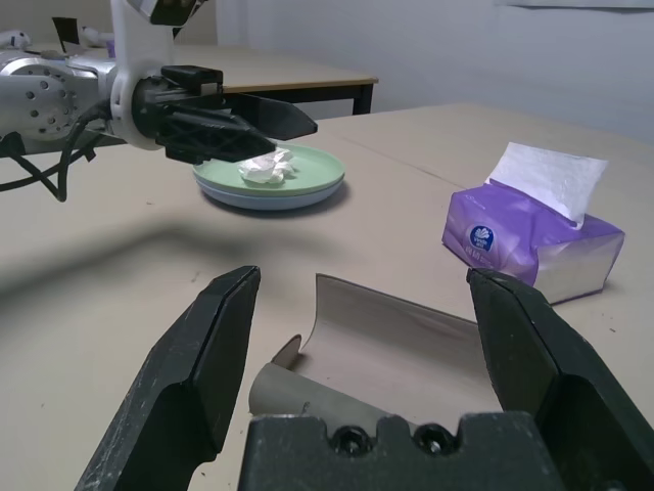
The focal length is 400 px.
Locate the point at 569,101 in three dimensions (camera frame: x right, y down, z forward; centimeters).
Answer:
(79.9, -45.9, 129.5)

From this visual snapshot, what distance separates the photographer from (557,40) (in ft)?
4.19

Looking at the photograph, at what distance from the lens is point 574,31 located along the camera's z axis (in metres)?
1.23

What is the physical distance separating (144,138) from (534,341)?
29.0 cm

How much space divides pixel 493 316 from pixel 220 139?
0.705 ft

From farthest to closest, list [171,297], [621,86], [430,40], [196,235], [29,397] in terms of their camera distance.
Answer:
[430,40], [621,86], [196,235], [171,297], [29,397]

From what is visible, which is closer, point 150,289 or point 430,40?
point 150,289

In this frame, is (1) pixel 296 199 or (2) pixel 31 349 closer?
(2) pixel 31 349

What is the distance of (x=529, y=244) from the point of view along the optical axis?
0.32m

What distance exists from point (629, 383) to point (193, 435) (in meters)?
0.30

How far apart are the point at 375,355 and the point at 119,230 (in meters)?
0.27

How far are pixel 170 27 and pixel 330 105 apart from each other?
67.78 inches

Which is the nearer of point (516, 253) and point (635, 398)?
point (635, 398)

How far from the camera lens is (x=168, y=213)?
16.84 inches

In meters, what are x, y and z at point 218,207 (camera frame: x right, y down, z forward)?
(-0.117, -0.041, 0.452)

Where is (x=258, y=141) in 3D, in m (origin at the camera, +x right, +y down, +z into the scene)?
(-0.042, -0.066, 0.261)

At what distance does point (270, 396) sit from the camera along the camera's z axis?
0.22m

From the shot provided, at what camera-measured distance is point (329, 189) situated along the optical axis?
0.46 metres

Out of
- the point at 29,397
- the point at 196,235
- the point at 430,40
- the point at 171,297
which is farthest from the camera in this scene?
the point at 430,40

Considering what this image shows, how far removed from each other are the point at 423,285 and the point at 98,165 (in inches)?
17.71

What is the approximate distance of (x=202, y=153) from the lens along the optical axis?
0.920ft

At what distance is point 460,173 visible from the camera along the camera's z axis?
0.61 meters

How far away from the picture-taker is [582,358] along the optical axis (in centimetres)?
7.9
